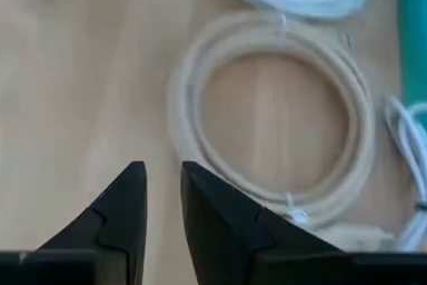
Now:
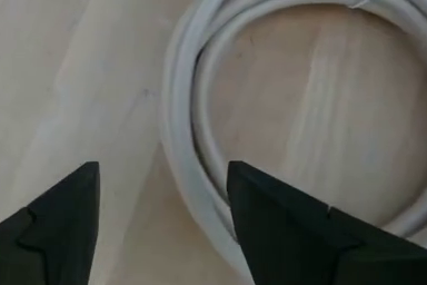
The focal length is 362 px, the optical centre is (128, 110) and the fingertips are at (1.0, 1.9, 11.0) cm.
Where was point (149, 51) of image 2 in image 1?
[155, 94]
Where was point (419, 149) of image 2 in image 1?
[333, 134]
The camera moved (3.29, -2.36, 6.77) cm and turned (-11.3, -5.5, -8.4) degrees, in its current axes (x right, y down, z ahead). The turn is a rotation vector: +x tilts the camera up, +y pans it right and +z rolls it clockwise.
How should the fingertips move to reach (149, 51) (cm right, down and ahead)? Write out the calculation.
In image 1: (155, 94)
Lens distortion: small
Corrected for the turn = (155, 94) rotated by (11.3, 5.5, 8.4) degrees = (199, 27)
Parallax in x = 199 − 149 = 50 px
Pixels from centre = 199 − 128 = 71 px
Depth = (focal length × move right − pixels from centre × move ahead) / parallax = (362 × 3.29 − 71 × 6.77) / 50 = (1190.98 − 480.67) / 50 = 710.31 / 50 = 14.2 cm
Right of the camera = (x − centre x) × depth / focal length = (149 − 128) × 14.2 / 362 = 0.8 cm
Down from the camera = (y − centre y) × depth / focal length = (51 − 110) × 14.2 / 362 = -2.3 cm
Offset = (right, down, depth) − fingertips = (0.8, -2.3, 14.2) − (1.0, 1.9, 11.0) = (-0.2, -4.2, 3.2) cm
Between the fingers? no
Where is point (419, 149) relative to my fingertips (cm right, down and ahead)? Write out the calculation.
In image 1: (333, 134)
Lens distortion: small
Corrected for the turn = (333, 134) rotated by (11.3, 5.5, 8.4) degrees = (380, 96)
Parallax in y = 96 − 149 = -53 px
Pixels from centre = 96 − 110 = -14 px
Depth = (focal length × move down − pixels from centre × move ahead) / parallax = (362 × (-2.36) − (-14) × 6.77) / (-53) = (-854.32 − (-94.78)) / (-53) = -759.54 / (-53) = 14.3 cm
Right of the camera ≈ 11.7 cm
Down from the camera ≈ 1.6 cm
Offset = (right, down, depth) − fingertips = (11.7, 1.6, 14.3) − (1.0, 1.9, 11.0) = (10.7, -0.3, 3.3) cm
Between the fingers? no
